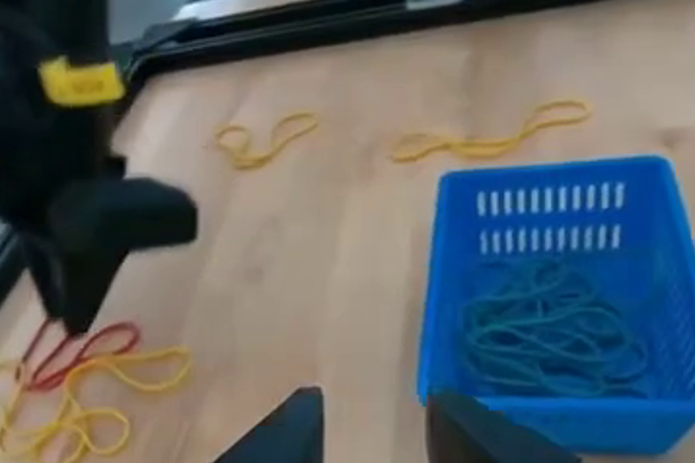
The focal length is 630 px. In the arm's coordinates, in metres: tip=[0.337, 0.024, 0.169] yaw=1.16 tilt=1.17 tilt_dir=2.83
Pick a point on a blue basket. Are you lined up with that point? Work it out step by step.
Blue basket: at (586, 213)
Going straight down, the gripper lands: below the picture
Error right in the picture ≈ 0.103 m
Error up in the picture ≈ 0.214 m
Picture right, in the arm's axes = (cos(yaw), sin(yaw)) = (cos(1.16), sin(1.16)) = (0.399, 0.917)
Picture up, in the arm's axes = (-sin(yaw), cos(yaw)) = (-0.917, 0.399)
Move = error right * picture right + error up * picture up = 0.103 * (0.399, 0.917) + 0.214 * (-0.917, 0.399) = (-0.155, 0.180) m
New position = tip + move = (0.337, 0.024) + (-0.155, 0.180) = (0.182, 0.204) m
Length of the move = sqrt((-0.155)^2 + 0.180^2) = 0.238 m
Lined up (within 0.02 m)? 0.238 >= 0.02, so no
